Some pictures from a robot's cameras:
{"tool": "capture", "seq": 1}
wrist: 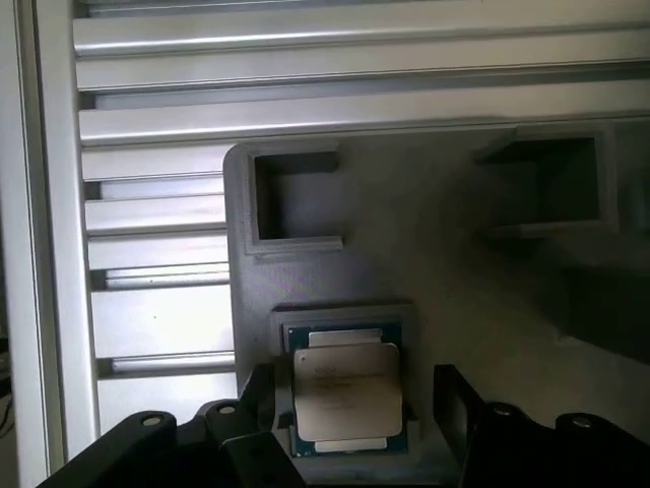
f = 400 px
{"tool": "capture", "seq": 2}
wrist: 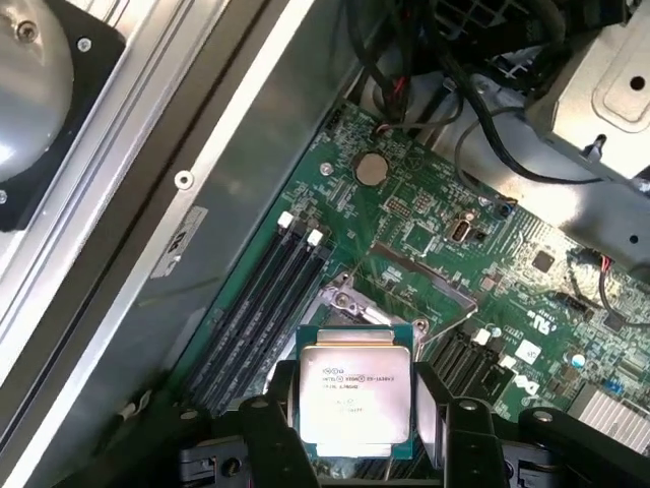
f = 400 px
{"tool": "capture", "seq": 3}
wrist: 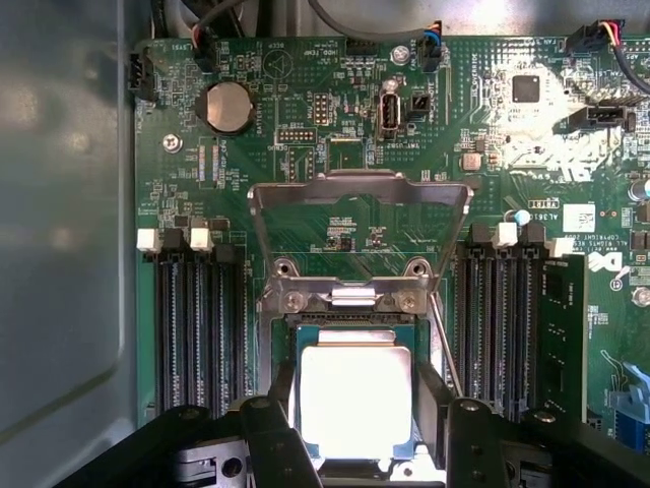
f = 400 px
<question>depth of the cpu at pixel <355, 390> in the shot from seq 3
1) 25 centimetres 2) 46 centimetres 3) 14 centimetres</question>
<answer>3</answer>
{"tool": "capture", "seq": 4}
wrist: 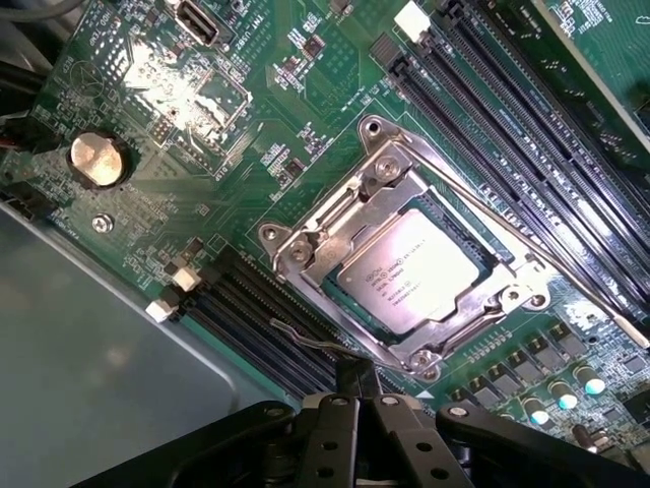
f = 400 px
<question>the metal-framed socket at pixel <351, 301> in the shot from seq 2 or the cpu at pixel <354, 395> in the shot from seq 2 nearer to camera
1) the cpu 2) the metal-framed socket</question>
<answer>1</answer>
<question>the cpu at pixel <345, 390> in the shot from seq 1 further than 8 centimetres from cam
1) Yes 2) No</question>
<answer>1</answer>
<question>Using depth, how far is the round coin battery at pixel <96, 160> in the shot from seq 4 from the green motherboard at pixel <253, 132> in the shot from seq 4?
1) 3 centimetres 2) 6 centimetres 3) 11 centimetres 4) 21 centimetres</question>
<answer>2</answer>
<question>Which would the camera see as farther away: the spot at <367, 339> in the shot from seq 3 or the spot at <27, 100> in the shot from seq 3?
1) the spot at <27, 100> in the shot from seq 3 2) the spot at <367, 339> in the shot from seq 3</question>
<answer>2</answer>
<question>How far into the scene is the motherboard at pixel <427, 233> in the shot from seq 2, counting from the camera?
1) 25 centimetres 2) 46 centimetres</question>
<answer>1</answer>
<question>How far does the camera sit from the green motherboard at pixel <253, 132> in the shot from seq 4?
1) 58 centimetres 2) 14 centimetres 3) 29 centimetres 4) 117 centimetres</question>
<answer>2</answer>
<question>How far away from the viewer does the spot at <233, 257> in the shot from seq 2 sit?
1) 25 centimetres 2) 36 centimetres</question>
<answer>1</answer>
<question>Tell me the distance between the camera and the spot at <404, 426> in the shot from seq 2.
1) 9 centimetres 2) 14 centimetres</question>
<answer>2</answer>
